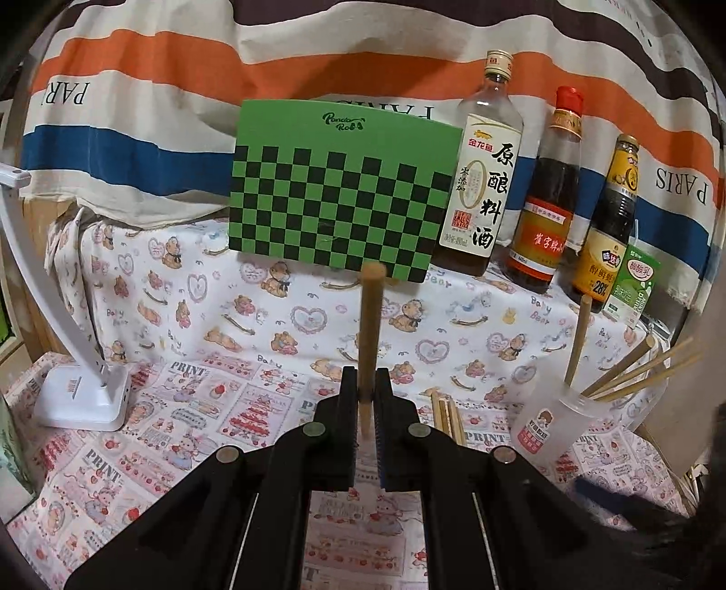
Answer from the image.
Depth of the spot at pixel column 498, row 83 from the viewer in centimetres? Just the number.
19.2
Distance, the spot at pixel column 498, row 83 to the spot at pixel column 463, row 292 in centimetres? Just the number.
22.6
For this image, determine the depth of the spot at pixel column 463, row 292. [centimetres] Just the number.
25.3
Can you tell how far the spot at pixel column 538, row 185 is from the camera in centimetres? Just the number.
24.3
